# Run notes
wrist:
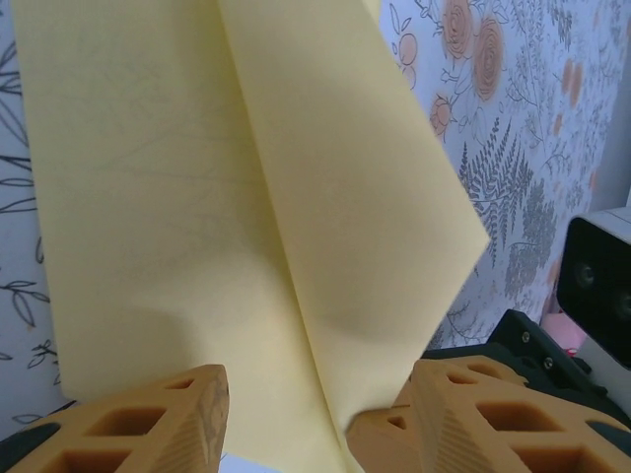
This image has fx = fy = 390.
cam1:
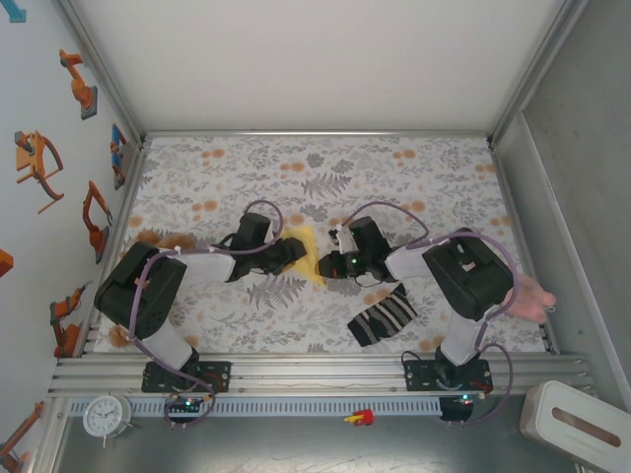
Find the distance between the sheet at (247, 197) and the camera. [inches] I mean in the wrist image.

4.1 inches.

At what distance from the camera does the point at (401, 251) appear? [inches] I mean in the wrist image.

4.0 inches.

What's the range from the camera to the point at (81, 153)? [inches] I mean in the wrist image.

2.9 inches.

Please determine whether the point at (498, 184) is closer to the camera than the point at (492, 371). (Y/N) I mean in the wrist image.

N.

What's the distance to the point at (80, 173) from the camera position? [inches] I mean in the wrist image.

2.9 inches.

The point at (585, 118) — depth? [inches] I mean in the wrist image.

16.1 inches.

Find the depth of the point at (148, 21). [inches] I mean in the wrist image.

3.0 inches.

